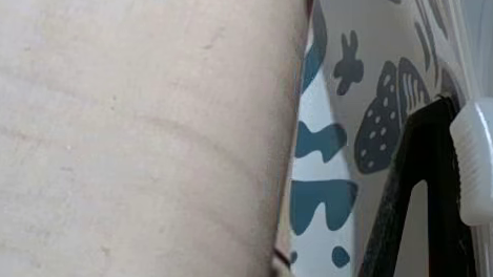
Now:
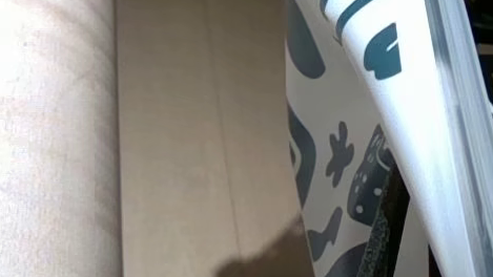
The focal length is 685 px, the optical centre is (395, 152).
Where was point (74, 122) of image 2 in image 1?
out of view
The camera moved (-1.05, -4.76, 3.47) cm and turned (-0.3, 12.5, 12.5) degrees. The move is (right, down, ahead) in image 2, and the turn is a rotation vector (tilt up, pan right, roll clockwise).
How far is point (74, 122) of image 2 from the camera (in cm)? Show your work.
Same point in image 1: out of view, so can't triangulate
Depth by eye: about 21.6 cm
